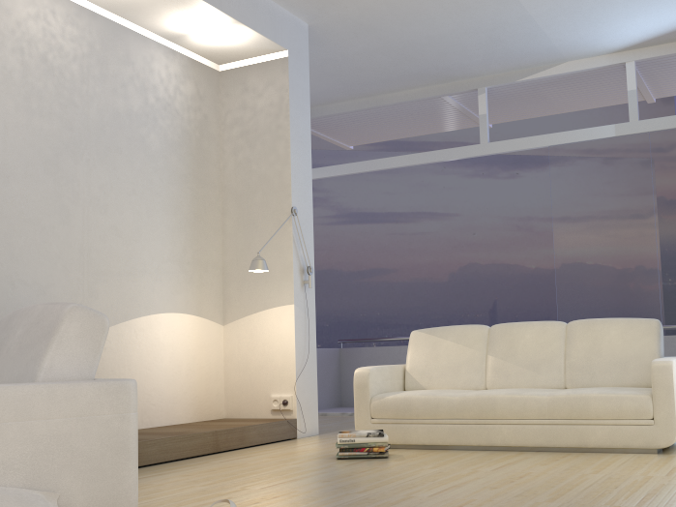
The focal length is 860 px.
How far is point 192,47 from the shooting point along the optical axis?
719cm

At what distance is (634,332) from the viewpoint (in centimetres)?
580

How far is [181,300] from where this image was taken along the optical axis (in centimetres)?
687

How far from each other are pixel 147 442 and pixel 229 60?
359 cm

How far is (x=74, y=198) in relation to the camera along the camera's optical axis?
5959 millimetres

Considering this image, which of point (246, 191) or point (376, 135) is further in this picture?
point (376, 135)

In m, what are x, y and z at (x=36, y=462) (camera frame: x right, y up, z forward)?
(-0.92, -0.64, 2.64)

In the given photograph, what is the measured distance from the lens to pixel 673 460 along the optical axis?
4.78 metres

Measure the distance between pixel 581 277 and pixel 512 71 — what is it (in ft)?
7.51

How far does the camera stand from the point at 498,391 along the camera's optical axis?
566cm

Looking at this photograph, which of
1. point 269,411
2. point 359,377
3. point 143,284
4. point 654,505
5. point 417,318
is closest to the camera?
point 654,505

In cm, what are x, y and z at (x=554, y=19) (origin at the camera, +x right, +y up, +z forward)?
(193, 208, 765)

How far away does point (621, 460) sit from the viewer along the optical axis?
486 cm

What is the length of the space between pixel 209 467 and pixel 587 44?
5.57 m

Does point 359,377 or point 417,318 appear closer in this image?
point 359,377

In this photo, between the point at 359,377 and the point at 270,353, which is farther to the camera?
the point at 270,353

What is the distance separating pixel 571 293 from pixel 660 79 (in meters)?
2.58

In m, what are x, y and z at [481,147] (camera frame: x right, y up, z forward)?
(1.52, 1.13, 9.12)

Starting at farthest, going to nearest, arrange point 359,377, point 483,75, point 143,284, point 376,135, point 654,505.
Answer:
point 376,135, point 483,75, point 143,284, point 359,377, point 654,505

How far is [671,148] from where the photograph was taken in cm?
822

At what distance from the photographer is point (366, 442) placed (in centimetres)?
536

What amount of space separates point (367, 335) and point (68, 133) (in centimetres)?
831

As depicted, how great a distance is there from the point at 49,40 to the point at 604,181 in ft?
17.5
